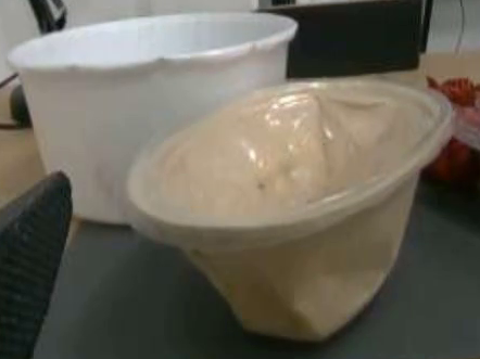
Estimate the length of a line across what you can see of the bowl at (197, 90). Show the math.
Real span: about 17.7 cm
Endpoints: (38, 144), (286, 61)
Span in the image = sqrt((286 - 38)^2 + (144 - 61)^2) = 262 px
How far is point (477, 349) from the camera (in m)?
0.229
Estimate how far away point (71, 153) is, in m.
0.343
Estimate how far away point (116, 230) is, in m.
0.351
